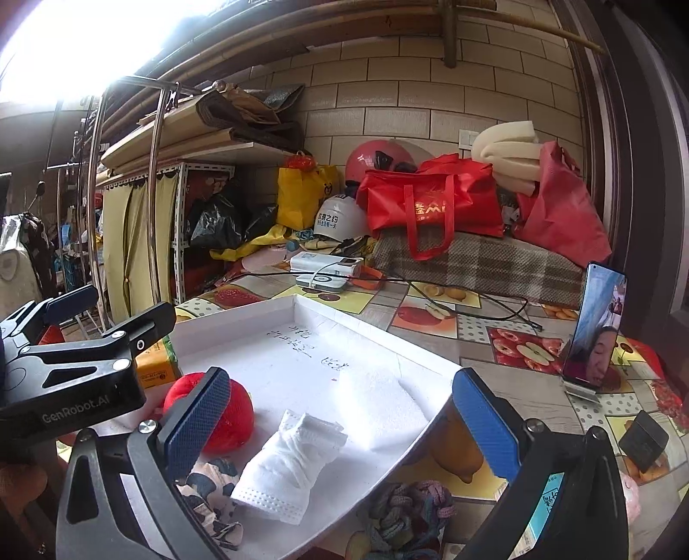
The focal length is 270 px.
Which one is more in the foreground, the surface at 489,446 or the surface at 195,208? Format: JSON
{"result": "surface at 489,446"}
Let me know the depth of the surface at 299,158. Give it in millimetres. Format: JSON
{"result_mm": 818}
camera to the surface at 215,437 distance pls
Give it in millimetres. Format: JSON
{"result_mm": 139}
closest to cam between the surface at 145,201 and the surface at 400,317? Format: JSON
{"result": "surface at 400,317"}
